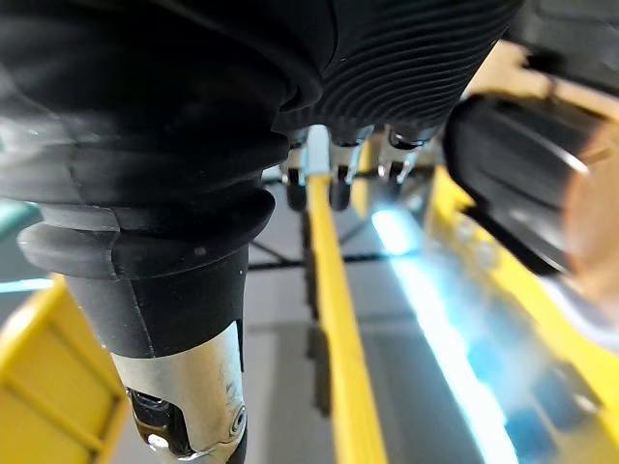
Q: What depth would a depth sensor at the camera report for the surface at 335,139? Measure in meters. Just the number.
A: 0.165
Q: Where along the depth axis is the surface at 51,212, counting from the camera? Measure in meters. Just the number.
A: 0.058
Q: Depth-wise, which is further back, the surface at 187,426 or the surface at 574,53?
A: surface at 574,53
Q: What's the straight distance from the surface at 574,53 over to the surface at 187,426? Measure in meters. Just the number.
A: 0.433
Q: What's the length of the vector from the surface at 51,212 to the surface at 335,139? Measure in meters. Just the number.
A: 0.138
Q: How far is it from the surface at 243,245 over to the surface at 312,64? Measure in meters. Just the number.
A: 0.044
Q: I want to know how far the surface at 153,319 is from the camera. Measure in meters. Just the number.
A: 0.071
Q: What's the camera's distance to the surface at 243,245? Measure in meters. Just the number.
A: 0.072
